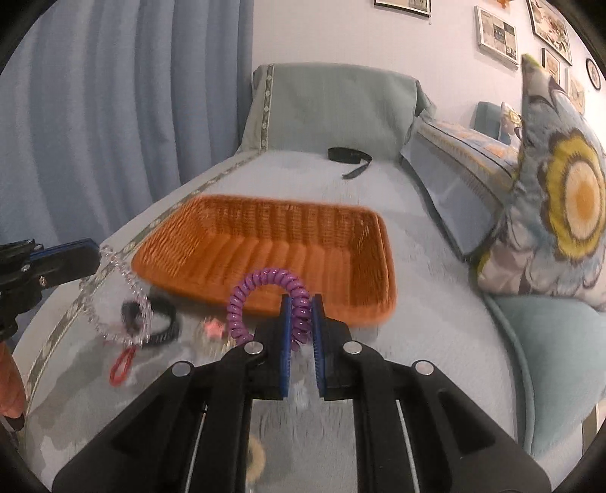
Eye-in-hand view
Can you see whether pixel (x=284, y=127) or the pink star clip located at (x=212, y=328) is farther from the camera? Pixel (x=284, y=127)
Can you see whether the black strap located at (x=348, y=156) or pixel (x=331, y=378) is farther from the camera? The black strap located at (x=348, y=156)
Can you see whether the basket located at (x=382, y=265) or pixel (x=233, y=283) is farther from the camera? Pixel (x=233, y=283)
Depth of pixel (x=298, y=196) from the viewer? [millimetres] Approx. 523 mm
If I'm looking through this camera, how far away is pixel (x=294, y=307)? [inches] Approx. 4.7 in
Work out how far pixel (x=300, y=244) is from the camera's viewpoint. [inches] Approx. 13.4 in
